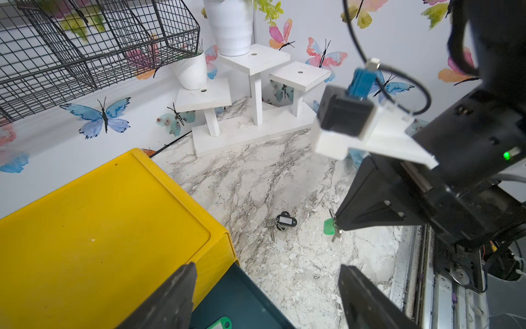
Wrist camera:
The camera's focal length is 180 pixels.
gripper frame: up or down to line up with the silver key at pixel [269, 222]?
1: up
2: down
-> 2: down
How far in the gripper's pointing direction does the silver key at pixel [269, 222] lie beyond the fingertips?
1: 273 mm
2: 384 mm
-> 1: 273 mm
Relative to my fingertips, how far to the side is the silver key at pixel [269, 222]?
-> 9 mm to the right
